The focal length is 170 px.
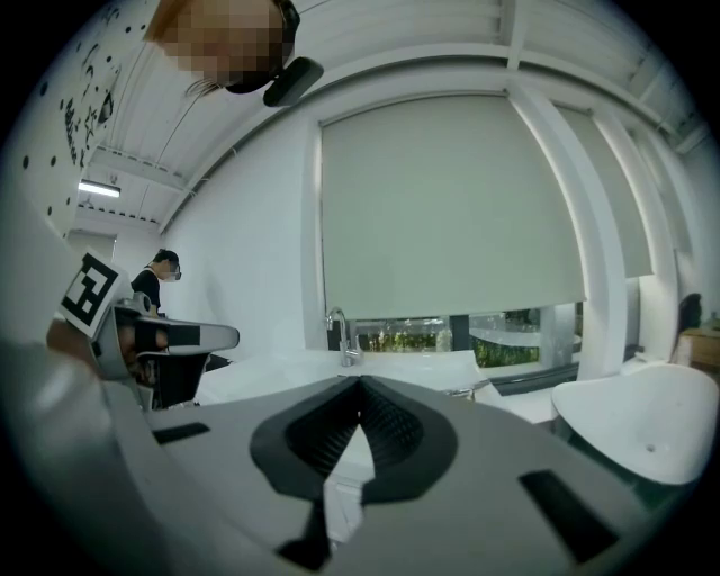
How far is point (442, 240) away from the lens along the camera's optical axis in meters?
0.794

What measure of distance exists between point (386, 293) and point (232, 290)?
3.553ft

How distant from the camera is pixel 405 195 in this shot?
0.857m

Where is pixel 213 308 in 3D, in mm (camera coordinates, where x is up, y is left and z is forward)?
(-147, 1252, 1174)

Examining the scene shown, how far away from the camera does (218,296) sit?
1140 millimetres

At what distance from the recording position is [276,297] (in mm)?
910

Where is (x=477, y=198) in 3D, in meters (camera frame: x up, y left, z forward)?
(0.491, -0.617, 0.726)

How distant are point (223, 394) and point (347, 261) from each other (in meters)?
0.840

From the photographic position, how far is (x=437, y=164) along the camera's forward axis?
792 mm

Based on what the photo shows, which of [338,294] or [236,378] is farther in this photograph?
[338,294]

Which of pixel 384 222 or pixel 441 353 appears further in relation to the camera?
pixel 384 222

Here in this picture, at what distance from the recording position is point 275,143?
3.264ft

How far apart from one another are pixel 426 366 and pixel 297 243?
2.814ft

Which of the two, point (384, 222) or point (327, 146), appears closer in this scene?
point (384, 222)

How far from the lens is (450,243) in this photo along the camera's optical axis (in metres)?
0.782

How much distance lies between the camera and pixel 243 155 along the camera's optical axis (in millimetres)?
1135

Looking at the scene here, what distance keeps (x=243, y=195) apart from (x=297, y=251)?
0.817 meters
